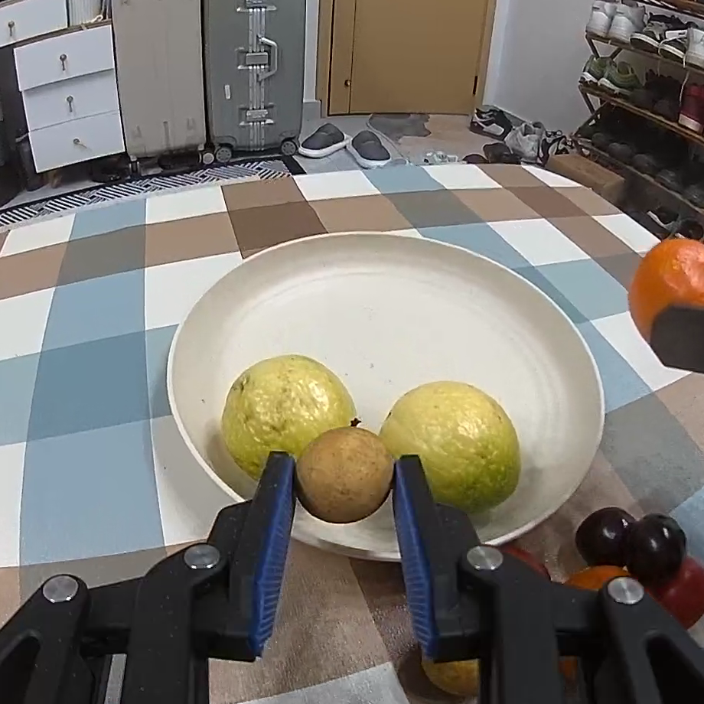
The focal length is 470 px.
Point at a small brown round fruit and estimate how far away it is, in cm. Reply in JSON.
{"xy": [346, 484], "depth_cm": 12.1}
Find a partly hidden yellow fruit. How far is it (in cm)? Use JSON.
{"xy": [449, 677], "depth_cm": 12.5}
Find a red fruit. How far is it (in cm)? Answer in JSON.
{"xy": [682, 589], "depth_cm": 13.5}
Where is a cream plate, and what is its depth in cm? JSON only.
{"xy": [418, 317], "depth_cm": 28.7}
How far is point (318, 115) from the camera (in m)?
2.357
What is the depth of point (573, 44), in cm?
189.2
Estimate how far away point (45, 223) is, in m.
0.373
